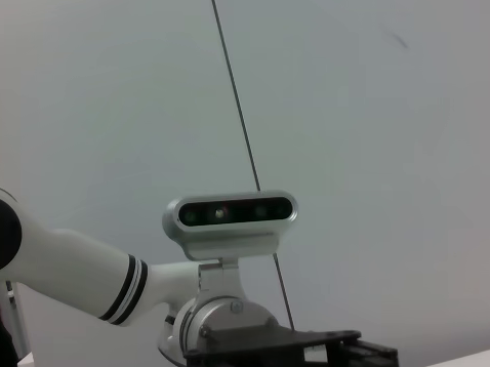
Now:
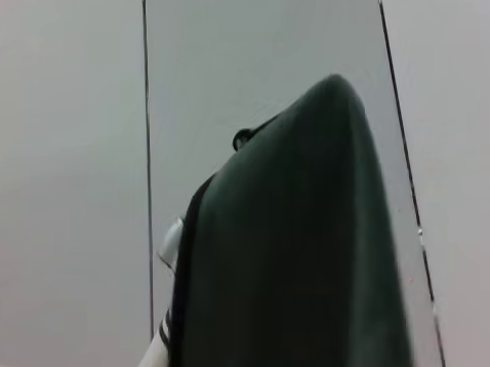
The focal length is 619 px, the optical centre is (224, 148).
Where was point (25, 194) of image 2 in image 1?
[93, 20]
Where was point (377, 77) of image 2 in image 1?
out of view
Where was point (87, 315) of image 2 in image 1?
[181, 122]
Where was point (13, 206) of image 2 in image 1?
[86, 34]
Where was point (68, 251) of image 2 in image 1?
[148, 67]
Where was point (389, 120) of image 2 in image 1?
out of view
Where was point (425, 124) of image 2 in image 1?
out of view
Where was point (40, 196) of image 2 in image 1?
[108, 19]
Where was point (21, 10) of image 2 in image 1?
out of view
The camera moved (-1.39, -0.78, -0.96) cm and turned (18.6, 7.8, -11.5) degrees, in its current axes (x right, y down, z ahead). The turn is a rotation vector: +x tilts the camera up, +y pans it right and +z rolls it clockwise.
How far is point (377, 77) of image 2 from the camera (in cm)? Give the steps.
Match in image 1: out of view, so can't triangulate
Depth ~ 91.0 cm
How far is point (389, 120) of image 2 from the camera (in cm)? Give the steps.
Match in image 1: out of view, so can't triangulate
Depth ~ 89.6 cm
